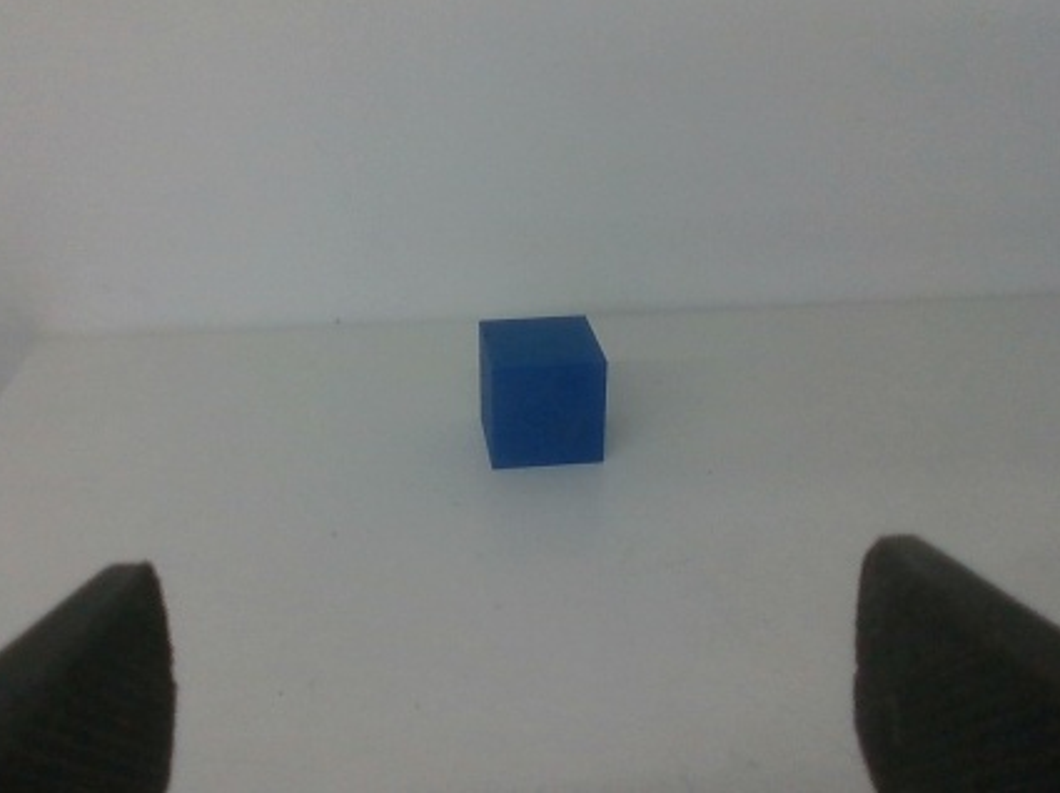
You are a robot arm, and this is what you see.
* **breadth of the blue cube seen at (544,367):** 5.3 centimetres
